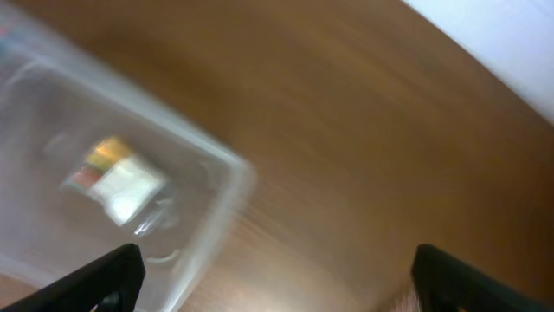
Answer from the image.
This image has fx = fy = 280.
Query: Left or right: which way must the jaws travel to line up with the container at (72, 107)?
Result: Left.
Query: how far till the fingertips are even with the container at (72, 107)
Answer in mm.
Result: 270 millimeters.
